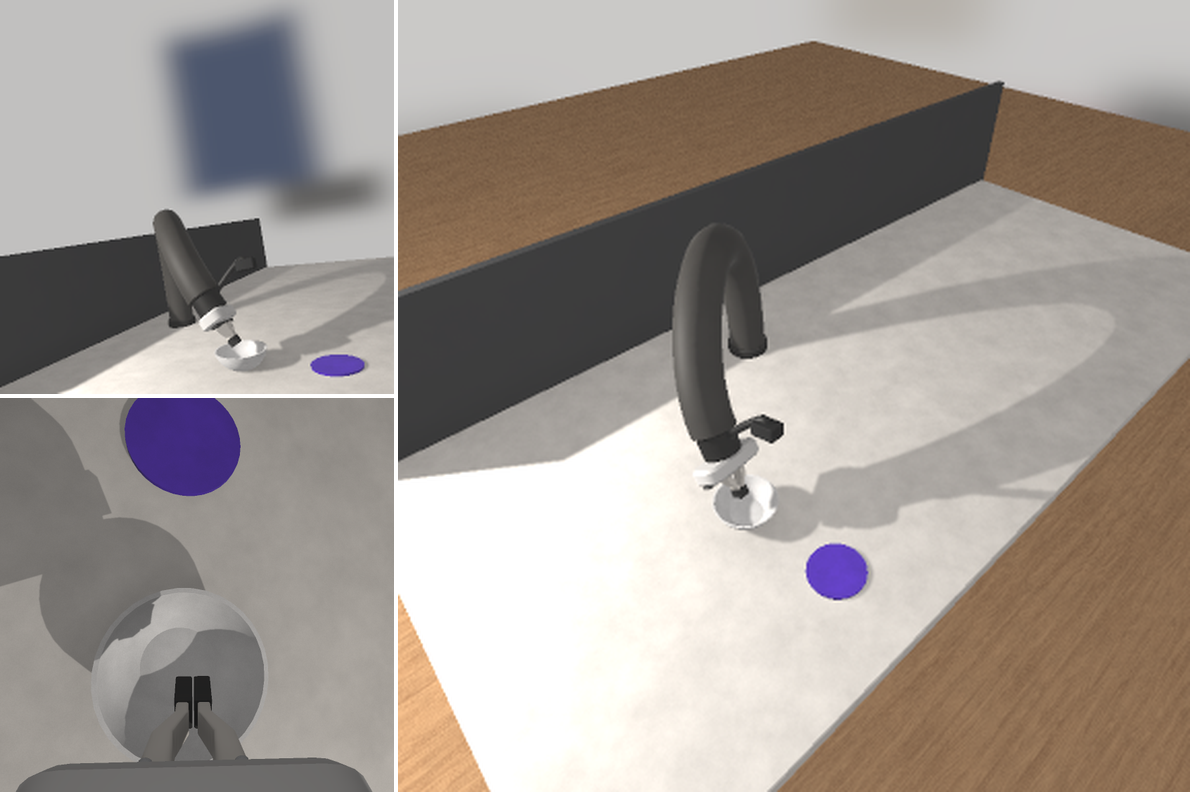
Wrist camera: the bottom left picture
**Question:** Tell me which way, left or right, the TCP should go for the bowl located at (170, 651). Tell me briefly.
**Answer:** From what I can see, left.

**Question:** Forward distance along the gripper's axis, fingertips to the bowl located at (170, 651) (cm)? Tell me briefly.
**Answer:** I'd say 4.3 centimetres.

